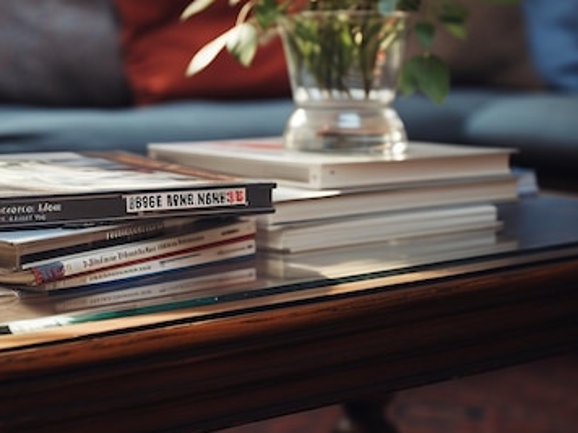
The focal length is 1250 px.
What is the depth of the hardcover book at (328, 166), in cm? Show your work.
Opposite edges: (151, 157), (510, 168)
Physical span ~ 32.9 cm
Apparent span = sqrt((510 - 151)**2 + (168 - 157)**2) = 359 px
Depth = focal length * physical span / apparent span = 1250 * 32.9 / 359 = 114.6 cm
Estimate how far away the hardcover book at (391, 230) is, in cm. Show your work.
Opposite edges: (257, 243), (498, 216)
Physical span ~ 20.9 cm
Apparent span = sqrt((498 - 257)**2 + (243 - 216)**2) = 243 px
Depth = focal length * physical span / apparent span = 1250 * 20.9 / 243 = 107.5 cm
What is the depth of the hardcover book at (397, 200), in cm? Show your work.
Opposite edges: (275, 205), (537, 182)
Physical span ~ 22.9 cm
Apparent span = sqrt((537 - 275)**2 + (205 - 182)**2) = 263 px
Depth = focal length * physical span / apparent span = 1250 * 22.9 / 263 = 108.8 cm
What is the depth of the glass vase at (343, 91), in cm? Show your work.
Opposite edges: (345, 10), (345, 152)
Physical span ~ 13.9 cm
Apparent span = 152 - 10 = 142 px
Depth = focal length * physical span / apparent span = 1250 * 13.9 / 142 = 122.4 cm
